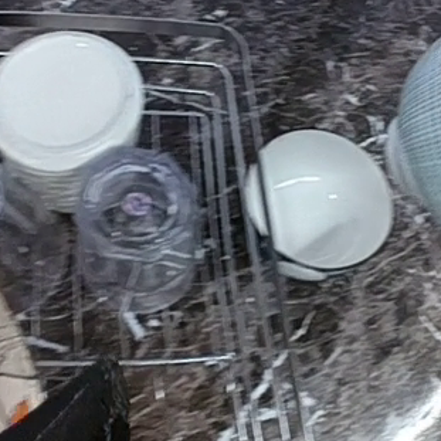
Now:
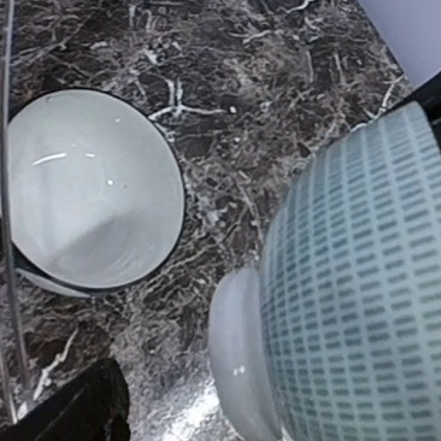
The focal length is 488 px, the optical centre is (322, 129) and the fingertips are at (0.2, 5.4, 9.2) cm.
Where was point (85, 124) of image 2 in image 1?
[308, 155]
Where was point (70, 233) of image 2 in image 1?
[305, 238]
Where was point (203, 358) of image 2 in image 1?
[414, 331]
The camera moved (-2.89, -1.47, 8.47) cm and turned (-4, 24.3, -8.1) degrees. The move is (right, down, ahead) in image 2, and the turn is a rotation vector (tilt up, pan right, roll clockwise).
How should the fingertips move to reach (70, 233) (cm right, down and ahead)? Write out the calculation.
Same point in image 1: (305, 238)
Lens distortion: too large to triangulate
Depth ≈ 26.2 cm
Right of the camera ≈ -15.2 cm
Down from the camera ≈ 6.3 cm
Offset = (right, down, depth) − fingertips = (-15.2, 6.3, 26.2) − (0.2, 5.4, 9.2) = (-15.4, 0.9, 17.0) cm
Would the fingertips close on that exact spot? no
